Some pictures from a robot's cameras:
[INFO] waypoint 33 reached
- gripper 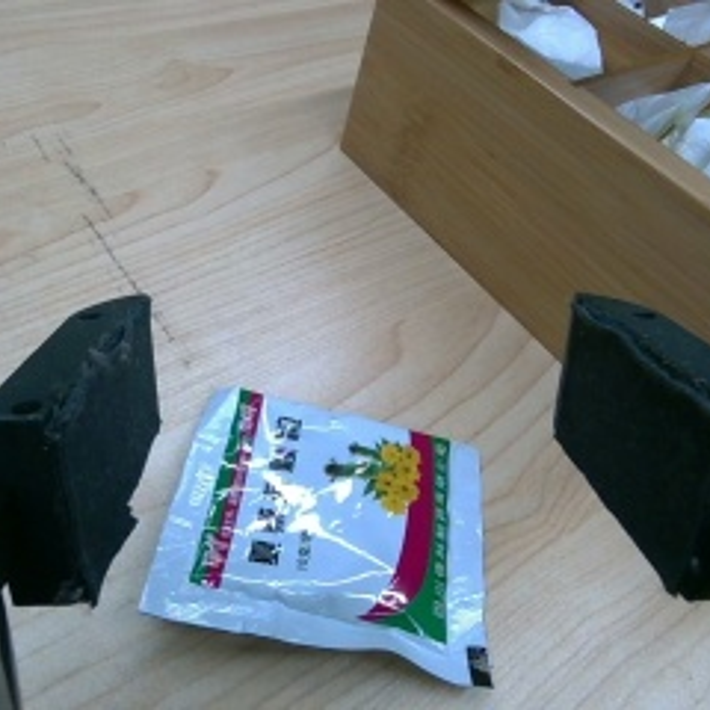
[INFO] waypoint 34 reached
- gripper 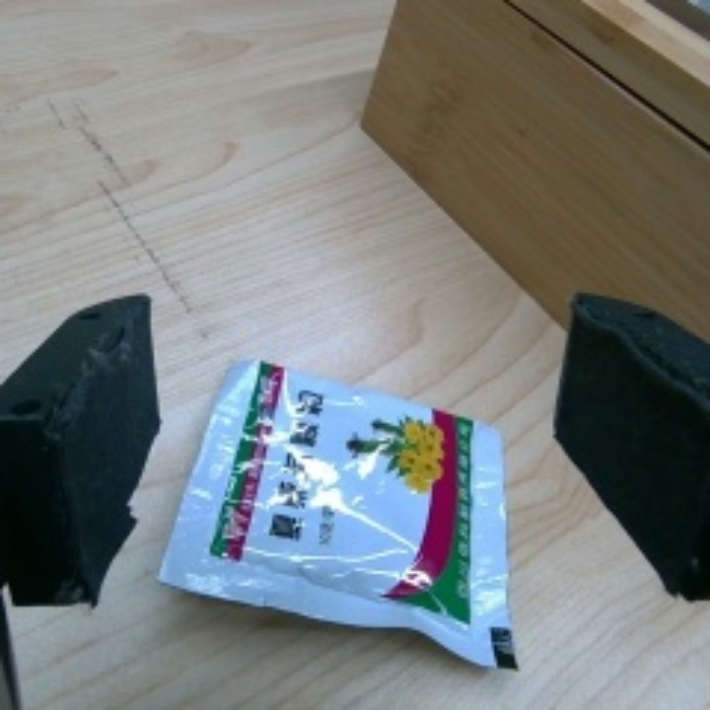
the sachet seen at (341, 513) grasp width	0.082 m
